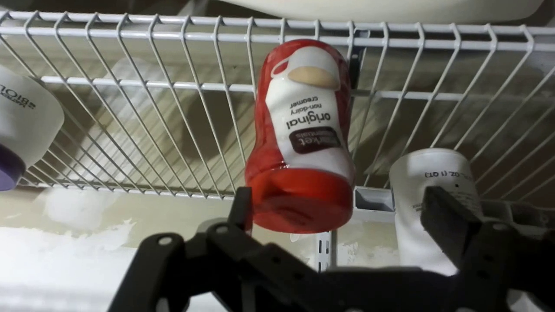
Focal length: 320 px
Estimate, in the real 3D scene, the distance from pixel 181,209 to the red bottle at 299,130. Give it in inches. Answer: 14.6
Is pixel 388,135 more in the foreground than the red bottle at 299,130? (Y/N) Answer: N
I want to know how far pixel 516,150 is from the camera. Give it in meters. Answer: 0.326
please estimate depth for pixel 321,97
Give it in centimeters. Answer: 19.9
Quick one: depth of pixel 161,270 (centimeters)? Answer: 9.3
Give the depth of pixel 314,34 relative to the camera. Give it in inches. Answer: 9.6
